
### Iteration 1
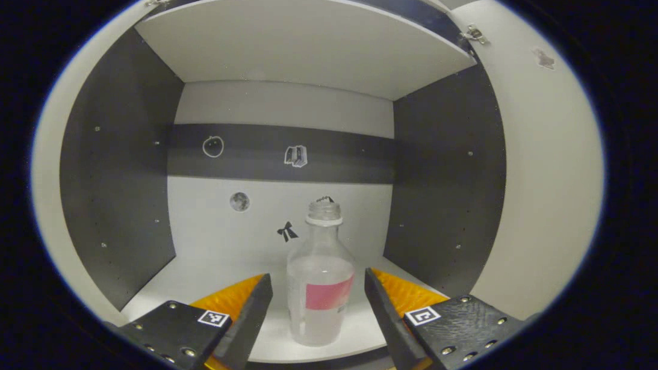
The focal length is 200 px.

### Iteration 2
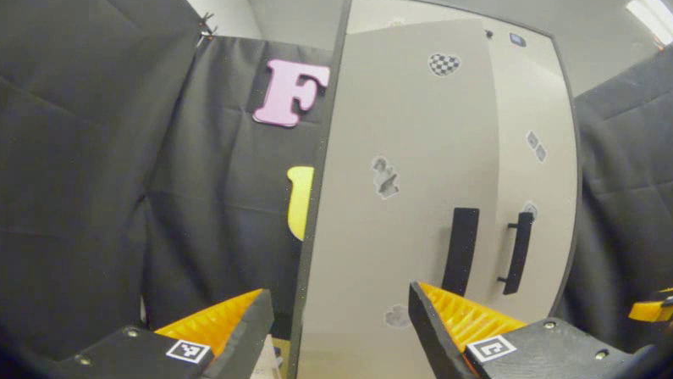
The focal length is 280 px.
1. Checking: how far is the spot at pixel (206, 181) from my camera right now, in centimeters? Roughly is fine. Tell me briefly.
Estimated at 87 cm.
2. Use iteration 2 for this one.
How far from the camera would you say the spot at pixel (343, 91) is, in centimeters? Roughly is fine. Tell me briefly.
About 43 cm from the camera.
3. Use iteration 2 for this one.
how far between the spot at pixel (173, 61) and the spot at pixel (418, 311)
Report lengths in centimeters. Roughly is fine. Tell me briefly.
About 117 cm.
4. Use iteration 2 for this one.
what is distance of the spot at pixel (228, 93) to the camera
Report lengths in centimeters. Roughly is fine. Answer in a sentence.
That's 97 cm.
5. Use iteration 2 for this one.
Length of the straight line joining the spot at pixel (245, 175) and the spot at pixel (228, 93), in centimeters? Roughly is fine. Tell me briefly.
Approximately 40 cm.
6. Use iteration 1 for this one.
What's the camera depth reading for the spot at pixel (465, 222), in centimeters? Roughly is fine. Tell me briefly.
About 25 cm.
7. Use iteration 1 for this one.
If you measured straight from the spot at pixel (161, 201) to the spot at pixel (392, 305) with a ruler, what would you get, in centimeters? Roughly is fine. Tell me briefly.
Just about 41 cm.
